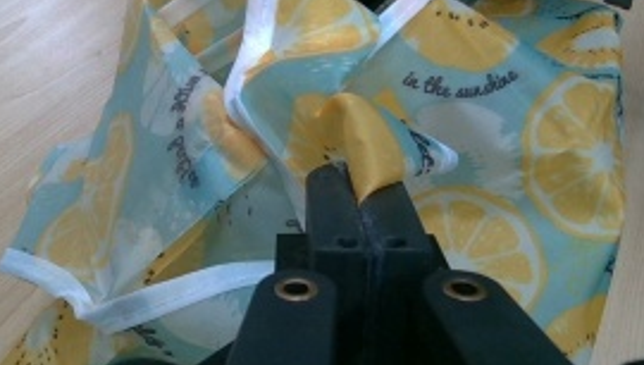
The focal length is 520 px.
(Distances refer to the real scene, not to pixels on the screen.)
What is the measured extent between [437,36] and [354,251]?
0.063 metres

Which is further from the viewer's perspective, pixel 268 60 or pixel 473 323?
pixel 268 60

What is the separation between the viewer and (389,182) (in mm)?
99

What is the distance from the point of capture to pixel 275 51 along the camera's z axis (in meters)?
0.118

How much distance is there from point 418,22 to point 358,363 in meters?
0.077

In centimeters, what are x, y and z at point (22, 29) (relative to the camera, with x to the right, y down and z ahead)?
(-19.4, -9.9, 32.3)

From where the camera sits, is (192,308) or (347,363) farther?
(192,308)

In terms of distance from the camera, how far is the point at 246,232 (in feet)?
0.385

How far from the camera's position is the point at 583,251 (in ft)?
0.428

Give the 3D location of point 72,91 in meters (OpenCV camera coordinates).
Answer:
(-0.147, -0.053, 0.297)

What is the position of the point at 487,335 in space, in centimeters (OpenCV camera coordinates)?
(2.0, 1.8, 6.3)

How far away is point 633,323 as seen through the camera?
256mm

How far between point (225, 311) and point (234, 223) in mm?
20

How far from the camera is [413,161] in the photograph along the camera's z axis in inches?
4.24

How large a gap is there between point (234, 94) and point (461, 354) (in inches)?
2.89

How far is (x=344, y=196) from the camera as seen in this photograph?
0.315 feet

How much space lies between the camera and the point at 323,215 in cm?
8.9

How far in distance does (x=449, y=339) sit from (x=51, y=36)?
13.37 inches

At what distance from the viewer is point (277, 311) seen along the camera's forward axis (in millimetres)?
67

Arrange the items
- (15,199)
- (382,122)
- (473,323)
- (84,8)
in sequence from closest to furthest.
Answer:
1. (473,323)
2. (382,122)
3. (15,199)
4. (84,8)

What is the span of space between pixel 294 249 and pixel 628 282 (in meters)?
0.245

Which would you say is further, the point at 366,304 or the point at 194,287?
the point at 194,287

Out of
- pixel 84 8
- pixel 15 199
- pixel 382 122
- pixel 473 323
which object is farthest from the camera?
pixel 84 8
